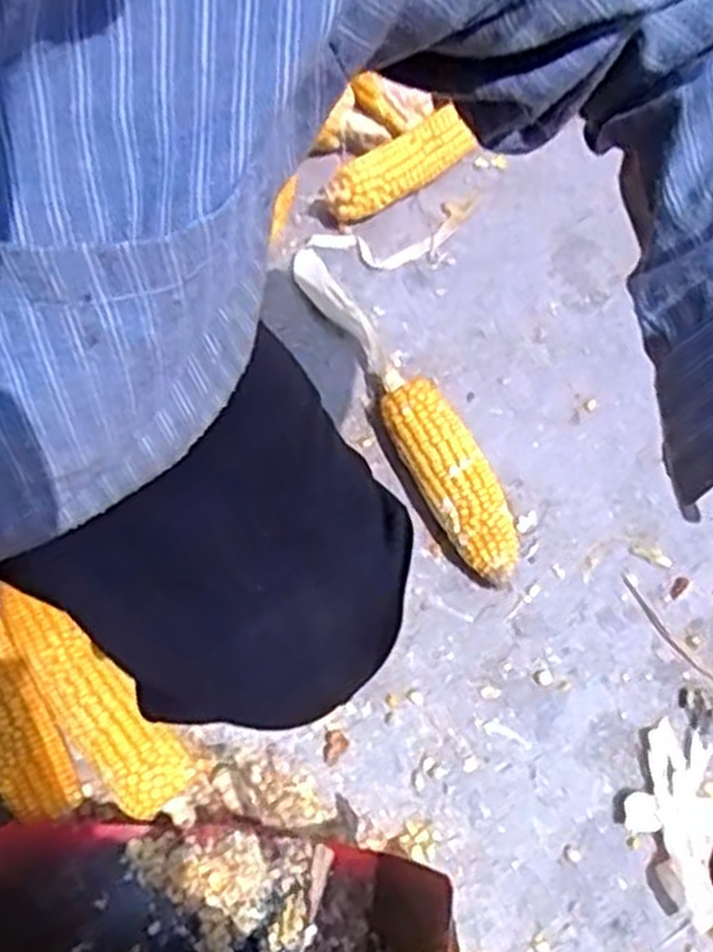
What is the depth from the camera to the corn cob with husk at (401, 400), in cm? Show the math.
Edges: (307, 246), (506, 585)
True size parallel to the image plane ≈ 31.4 cm
Size in the image = sqrt((506 - 307)^2 + (585 - 246)^2) = 393 px
Focal length ≈ 920 px
Distance from the camera = focal length * true size / size in the image = 920 * 31.4 / 393 = 73.5 cm
